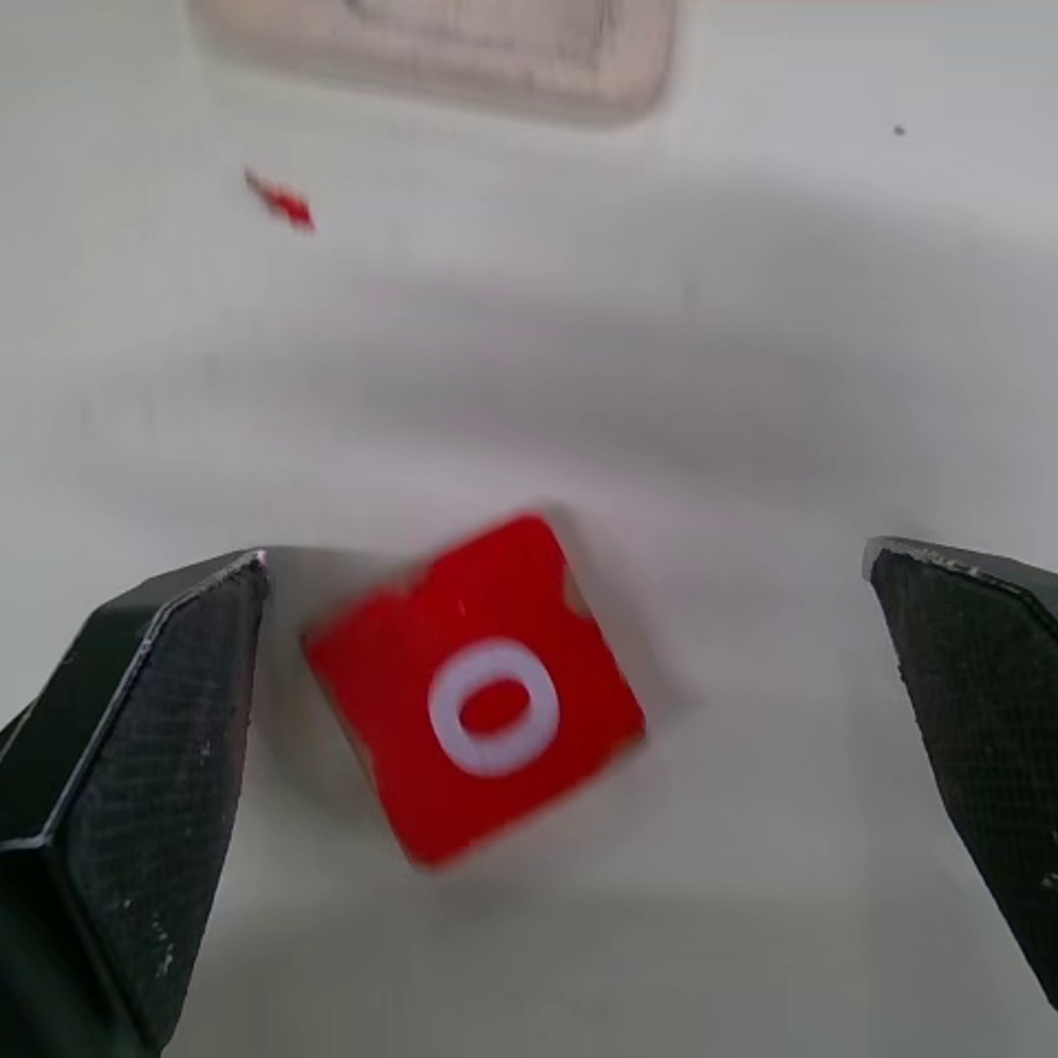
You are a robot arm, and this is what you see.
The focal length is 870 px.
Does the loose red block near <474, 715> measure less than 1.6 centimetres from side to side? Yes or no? no
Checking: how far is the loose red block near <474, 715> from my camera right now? 4 inches
